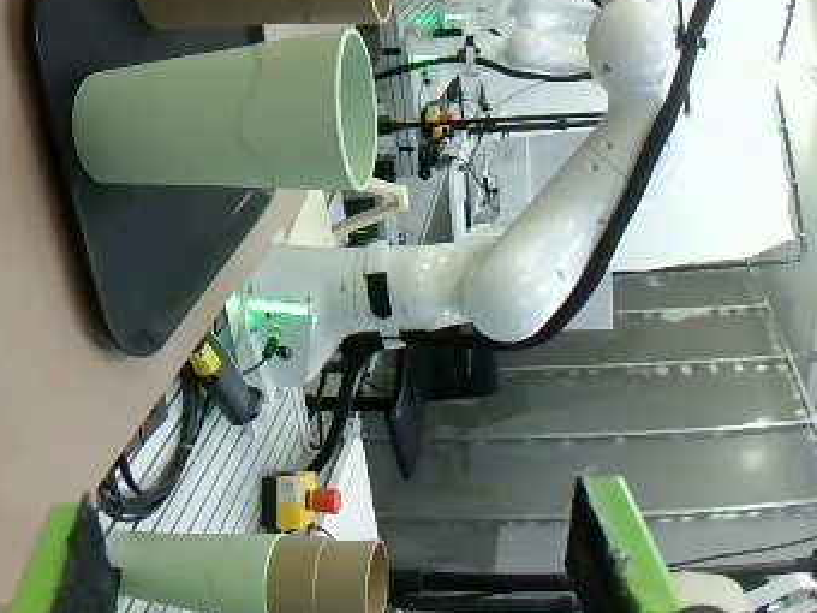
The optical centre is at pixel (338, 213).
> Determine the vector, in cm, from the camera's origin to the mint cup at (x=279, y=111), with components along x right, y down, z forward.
-3.1, -4.8, 41.6
